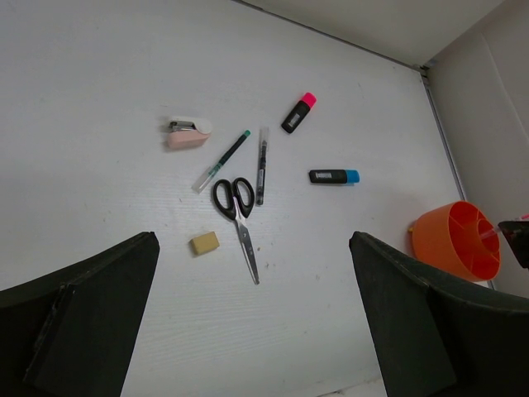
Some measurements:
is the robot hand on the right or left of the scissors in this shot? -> right
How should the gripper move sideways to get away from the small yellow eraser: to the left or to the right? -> right
